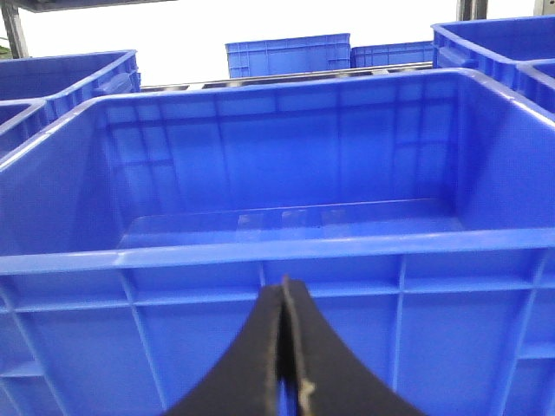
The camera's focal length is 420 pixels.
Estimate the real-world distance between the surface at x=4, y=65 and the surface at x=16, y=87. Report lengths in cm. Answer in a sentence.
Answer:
The straight-line distance between the surface at x=4, y=65 and the surface at x=16, y=87 is 4.1 cm.
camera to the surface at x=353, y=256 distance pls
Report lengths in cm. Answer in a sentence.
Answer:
The distance between the lens and the surface at x=353, y=256 is 20.1 cm.
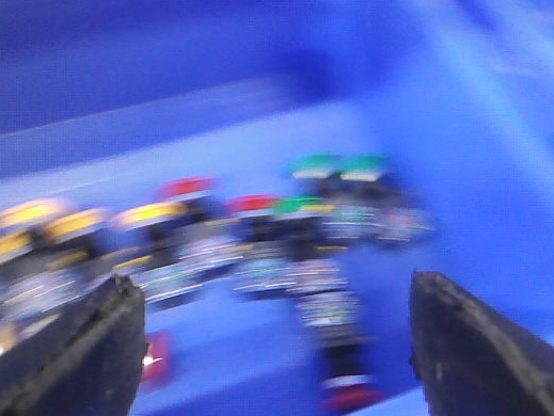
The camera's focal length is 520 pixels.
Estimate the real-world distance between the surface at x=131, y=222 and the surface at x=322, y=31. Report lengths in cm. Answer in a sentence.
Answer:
The straight-line distance between the surface at x=131, y=222 and the surface at x=322, y=31 is 23.3 cm.
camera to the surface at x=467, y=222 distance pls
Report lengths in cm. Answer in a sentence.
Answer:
The distance between the lens and the surface at x=467, y=222 is 37.9 cm.
